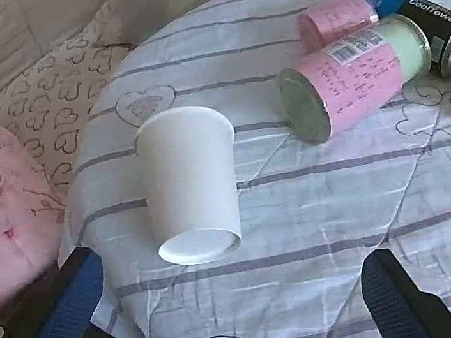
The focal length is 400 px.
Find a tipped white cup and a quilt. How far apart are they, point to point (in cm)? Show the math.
Tipped white cup: at (188, 183), depth ≈ 23.9 cm
Quilt: at (430, 225), depth ≈ 24.0 cm
Gap in the image plane ≈ 16.3 cm
Depth gap = 24.0 - 23.9 = 0.1 cm
Straight-line distance = √(gap in the image plane² + depth gap²) = √(16.3² + 0.1²) = 16.3 cm
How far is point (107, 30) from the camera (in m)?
1.359
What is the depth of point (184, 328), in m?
0.231
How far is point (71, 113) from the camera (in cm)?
113.6
